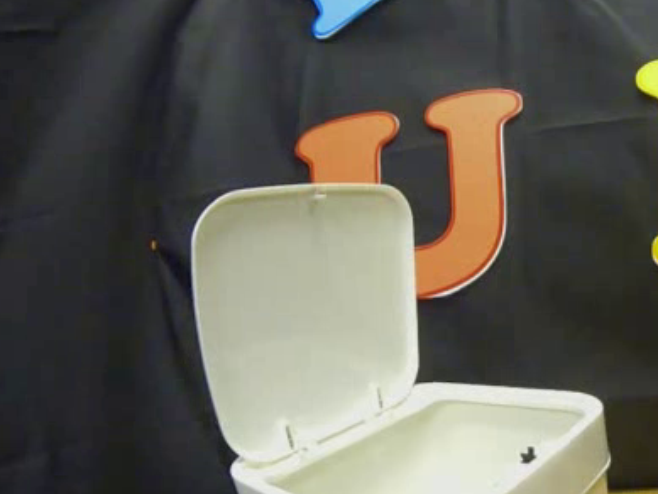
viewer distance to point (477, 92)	65.5 centimetres
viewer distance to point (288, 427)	34.3 centimetres
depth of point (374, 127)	72.2 centimetres
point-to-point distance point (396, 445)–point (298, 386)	10.1 centimetres
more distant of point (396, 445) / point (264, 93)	point (264, 93)
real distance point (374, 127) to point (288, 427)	49.3 centimetres
